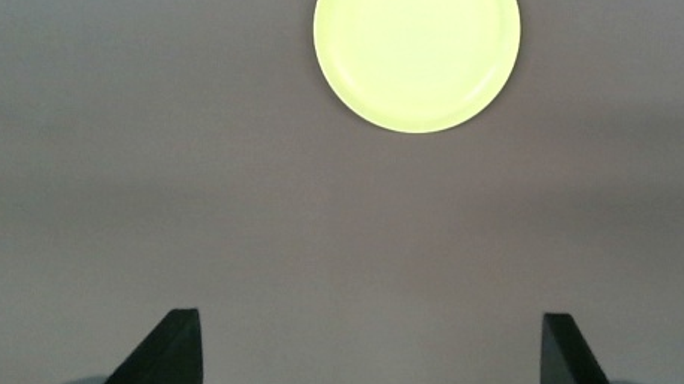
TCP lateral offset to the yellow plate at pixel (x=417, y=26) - right 1.6 cm
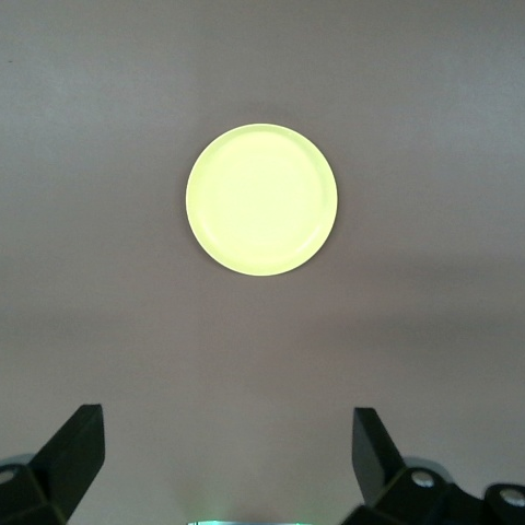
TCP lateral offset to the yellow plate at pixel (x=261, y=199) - right 1.6 cm
